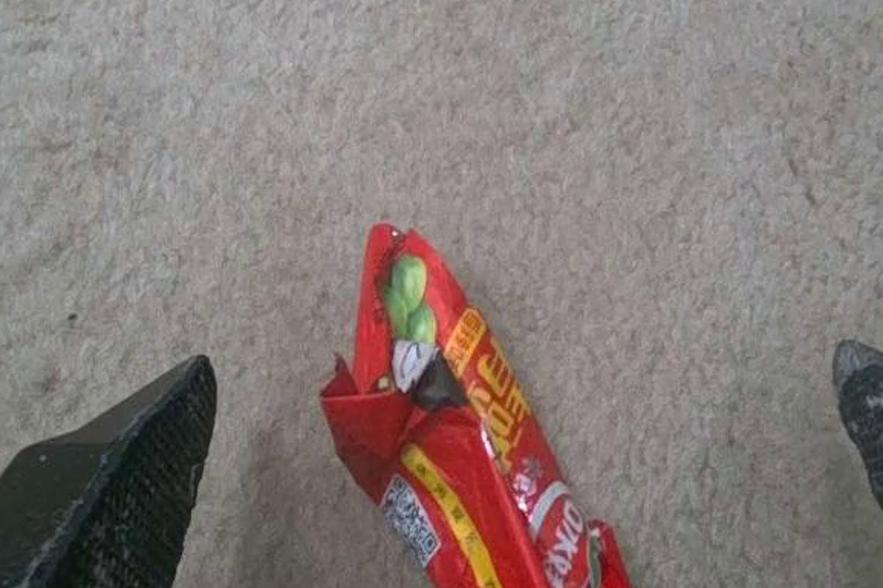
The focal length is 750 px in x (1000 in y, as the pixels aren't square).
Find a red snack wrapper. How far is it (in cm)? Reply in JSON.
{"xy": [481, 481], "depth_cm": 12.7}
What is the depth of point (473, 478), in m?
0.127
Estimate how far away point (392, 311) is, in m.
0.139
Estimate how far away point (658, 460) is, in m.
0.152
